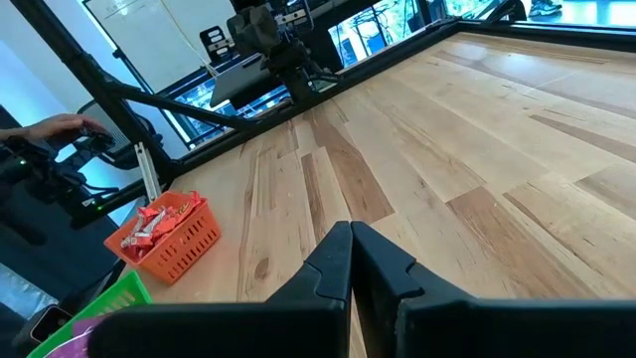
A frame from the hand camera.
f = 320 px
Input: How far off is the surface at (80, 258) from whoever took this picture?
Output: approx. 212.0 cm
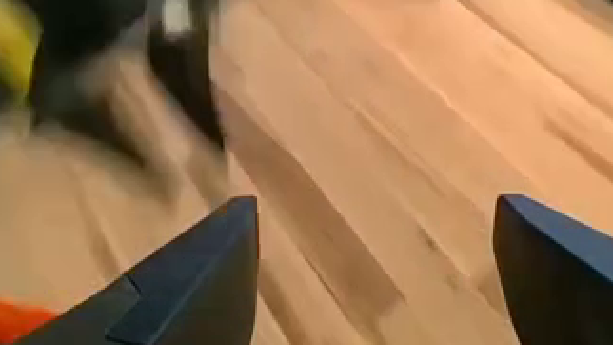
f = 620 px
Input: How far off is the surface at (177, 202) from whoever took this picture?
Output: approx. 55.7 cm
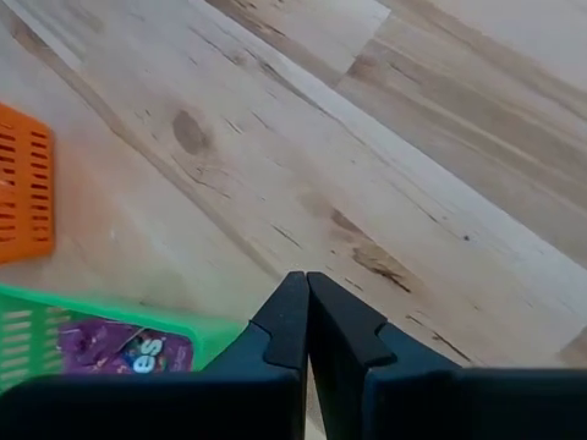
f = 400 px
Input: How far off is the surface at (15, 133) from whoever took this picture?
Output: approx. 24.1 cm
